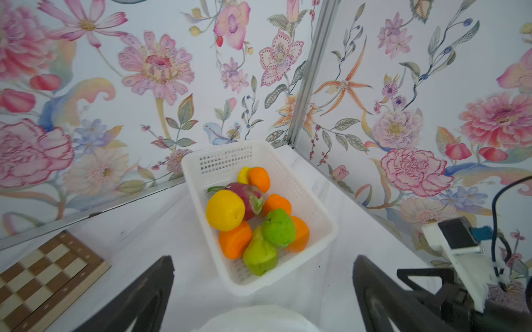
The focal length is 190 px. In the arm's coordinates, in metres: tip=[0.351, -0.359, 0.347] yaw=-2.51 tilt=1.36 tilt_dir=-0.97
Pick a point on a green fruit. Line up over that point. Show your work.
Green fruit: at (278, 227)
Spot straight below the gripper: below the picture
Gap right in the picture ~ 0.065 m
Gap up in the picture ~ 0.170 m
Picture right, in the arm's axes = (cos(yaw), sin(yaw)) = (cos(-2.51), sin(-2.51)) = (-0.807, -0.590)
Picture up, in the arm's axes = (-sin(yaw), cos(yaw)) = (0.590, -0.807)
Move = gap right * picture right + gap up * picture up = 0.065 * (-0.807, -0.590) + 0.170 * (0.590, -0.807) = (0.048, -0.176) m
New position = tip + move = (0.351, -0.359) + (0.048, -0.176) = (0.399, -0.535) m
Length of the move = sqrt(0.048**2 + (-0.176)**2) = 0.182 m
Lined up to begin with (within 0.02 m)? 0.182 >= 0.02, so no
